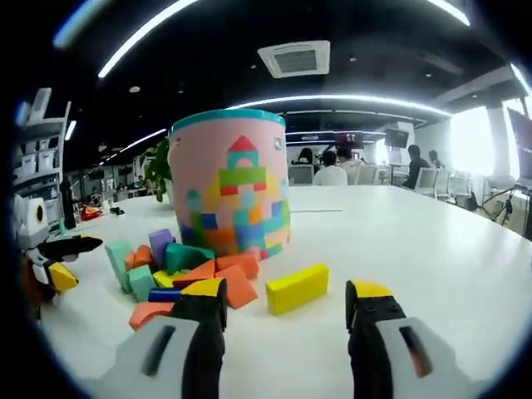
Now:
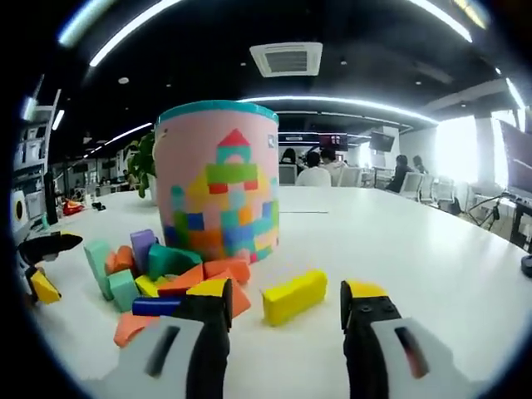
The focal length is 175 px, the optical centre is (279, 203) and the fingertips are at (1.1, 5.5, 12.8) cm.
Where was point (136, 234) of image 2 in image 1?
[154, 234]
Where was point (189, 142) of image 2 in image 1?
[201, 149]
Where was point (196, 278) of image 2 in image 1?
[208, 272]
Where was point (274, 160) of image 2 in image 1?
[282, 161]
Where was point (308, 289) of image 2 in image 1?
[311, 282]
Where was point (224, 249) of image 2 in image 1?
[237, 246]
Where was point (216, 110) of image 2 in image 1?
[224, 118]
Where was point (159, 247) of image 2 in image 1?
[176, 245]
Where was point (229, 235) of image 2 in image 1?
[240, 233]
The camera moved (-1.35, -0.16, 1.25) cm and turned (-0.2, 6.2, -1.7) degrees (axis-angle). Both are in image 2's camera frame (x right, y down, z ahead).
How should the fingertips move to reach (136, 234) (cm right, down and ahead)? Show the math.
In image 1: (154, 234)
Lens distortion: too large to triangulate
Depth by eye: about 14.5 cm
Right of the camera: about -16.0 cm
Down from the camera: about 3.5 cm
From the fingertips = (right, down, depth) - fingertips = (-16.0, 3.5, 14.5) - (1.1, 5.5, 12.8) = (-17.1, -2.0, 1.7) cm
Between the fingers? no
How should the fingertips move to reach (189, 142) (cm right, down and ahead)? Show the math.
In image 1: (201, 149)
Lens distortion: too large to triangulate
Depth by eye: about 15.9 cm
Right of the camera: about -9.5 cm
Down from the camera: about -6.4 cm
From the fingertips = (right, down, depth) - fingertips = (-9.5, -6.4, 15.9) - (1.1, 5.5, 12.8) = (-10.6, -11.9, 3.1) cm
Between the fingers? no
